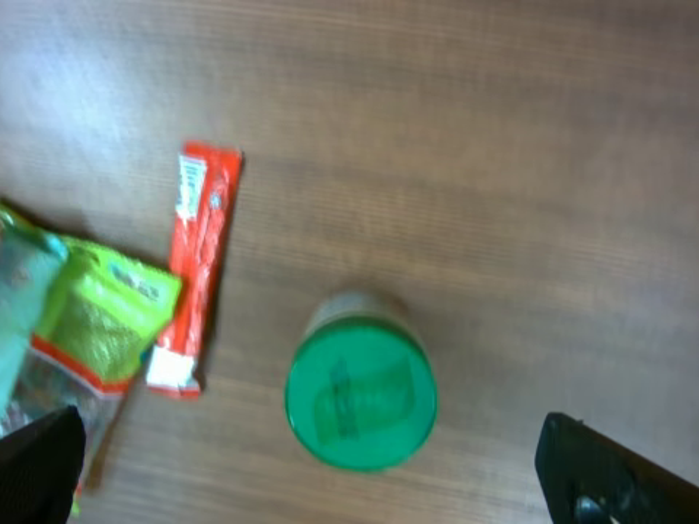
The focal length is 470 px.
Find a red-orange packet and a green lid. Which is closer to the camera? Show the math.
Red-orange packet: at (208, 165), depth ≈ 27.4 cm
Green lid: at (361, 392), depth ≈ 19.9 cm
Comparison: 19.9 < 27.4
Closer to the camera: green lid
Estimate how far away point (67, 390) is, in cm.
29.0
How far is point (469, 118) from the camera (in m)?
0.261
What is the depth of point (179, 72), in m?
0.276
